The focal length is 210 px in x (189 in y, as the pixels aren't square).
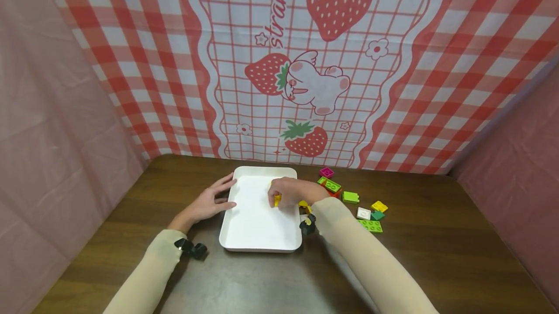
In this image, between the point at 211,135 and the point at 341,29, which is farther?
the point at 211,135

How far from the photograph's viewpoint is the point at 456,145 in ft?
2.02

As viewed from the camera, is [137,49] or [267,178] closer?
[137,49]

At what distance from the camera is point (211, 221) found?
548mm

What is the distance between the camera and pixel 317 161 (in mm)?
709

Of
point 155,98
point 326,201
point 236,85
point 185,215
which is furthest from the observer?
point 155,98

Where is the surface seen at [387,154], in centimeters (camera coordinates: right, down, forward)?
(35.3, -0.7, 66.1)

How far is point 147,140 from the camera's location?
0.68 meters

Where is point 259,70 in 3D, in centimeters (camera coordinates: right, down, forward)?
(-3.5, -21.8, 48.8)

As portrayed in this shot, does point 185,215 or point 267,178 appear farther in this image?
point 267,178

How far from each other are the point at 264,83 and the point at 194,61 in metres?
0.17

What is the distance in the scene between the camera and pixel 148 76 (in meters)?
0.53

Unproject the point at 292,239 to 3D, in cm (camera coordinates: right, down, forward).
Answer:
(4.3, 21.9, 50.5)

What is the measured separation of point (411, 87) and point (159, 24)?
0.58 m

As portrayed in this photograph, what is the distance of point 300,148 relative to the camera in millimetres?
669

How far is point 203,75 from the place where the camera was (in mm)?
506

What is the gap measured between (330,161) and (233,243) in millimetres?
410

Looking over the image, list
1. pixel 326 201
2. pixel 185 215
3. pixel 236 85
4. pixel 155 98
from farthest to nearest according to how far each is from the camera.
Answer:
pixel 155 98, pixel 236 85, pixel 185 215, pixel 326 201

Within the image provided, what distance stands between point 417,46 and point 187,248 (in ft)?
2.21

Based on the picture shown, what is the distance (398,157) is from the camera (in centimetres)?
66.6

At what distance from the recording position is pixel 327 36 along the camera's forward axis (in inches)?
17.21

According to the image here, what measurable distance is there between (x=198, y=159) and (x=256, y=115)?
300mm

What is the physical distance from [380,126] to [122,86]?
0.70m
